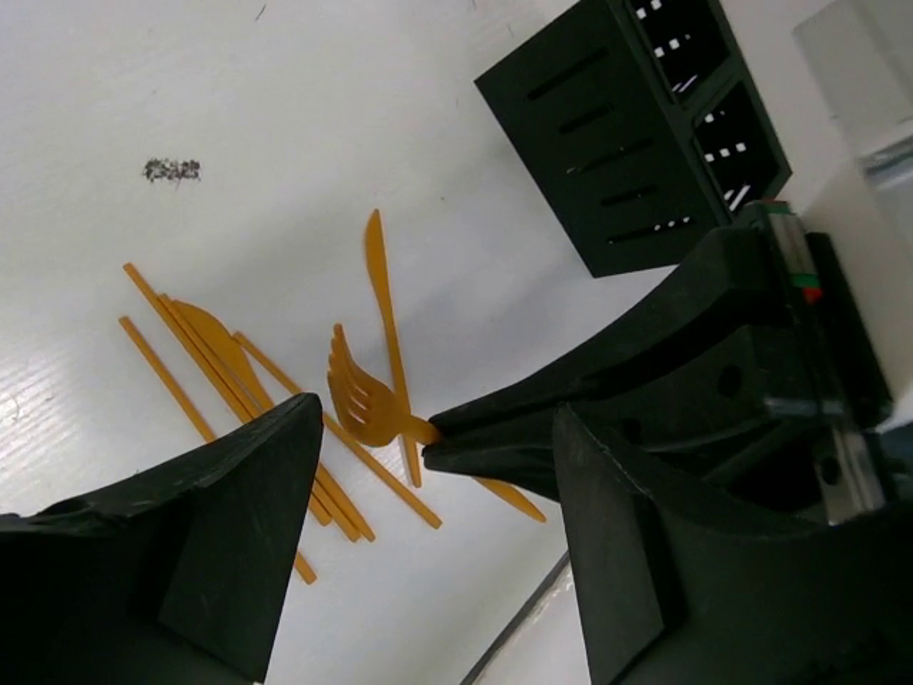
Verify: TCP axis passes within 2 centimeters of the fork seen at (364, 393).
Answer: no
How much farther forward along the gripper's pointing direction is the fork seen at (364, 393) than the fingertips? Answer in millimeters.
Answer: ~20 millimeters
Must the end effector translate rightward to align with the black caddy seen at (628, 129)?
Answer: yes
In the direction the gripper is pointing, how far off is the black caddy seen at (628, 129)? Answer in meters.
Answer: ~0.257 meters
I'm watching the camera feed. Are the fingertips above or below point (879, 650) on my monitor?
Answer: above
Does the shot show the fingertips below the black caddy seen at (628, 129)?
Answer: yes
